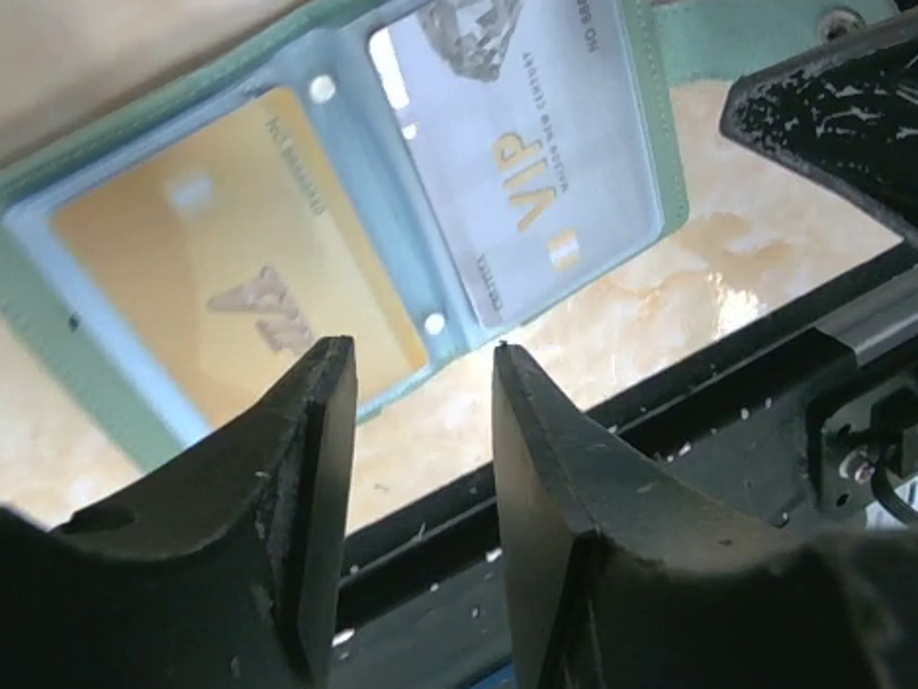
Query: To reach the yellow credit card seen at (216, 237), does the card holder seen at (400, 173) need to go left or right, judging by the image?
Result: left
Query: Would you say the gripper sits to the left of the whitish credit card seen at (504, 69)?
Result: yep
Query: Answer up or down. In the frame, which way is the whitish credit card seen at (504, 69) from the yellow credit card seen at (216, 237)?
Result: up
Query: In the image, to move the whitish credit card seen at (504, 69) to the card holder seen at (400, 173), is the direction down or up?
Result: down
